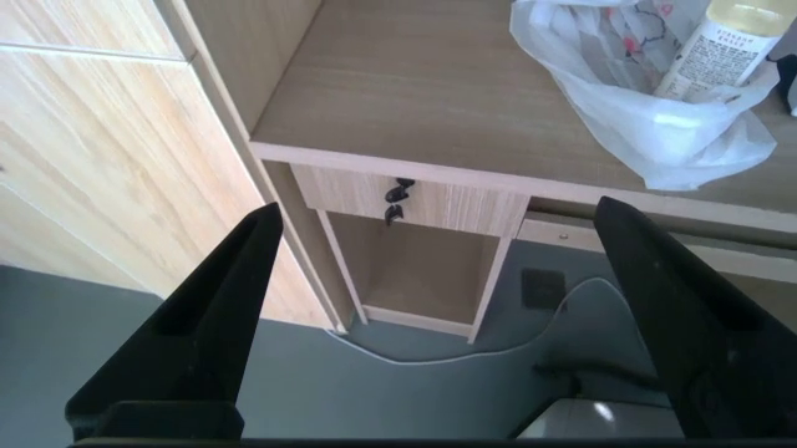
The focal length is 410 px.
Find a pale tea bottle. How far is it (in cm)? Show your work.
Pixel: (737, 45)
Edges: (698, 27), (757, 67)
Apparent size = √((757 - 698)² + (67 - 27)²) = 71 px
Real size ≈ 5.8 cm
Distance = focal length × real size / apparent size = 410 × 5.8 / 71 = 33.5 cm
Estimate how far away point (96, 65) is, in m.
0.361
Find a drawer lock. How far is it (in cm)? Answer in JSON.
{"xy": [399, 198], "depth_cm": 45.3}
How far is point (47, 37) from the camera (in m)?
0.346
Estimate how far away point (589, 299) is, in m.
1.034
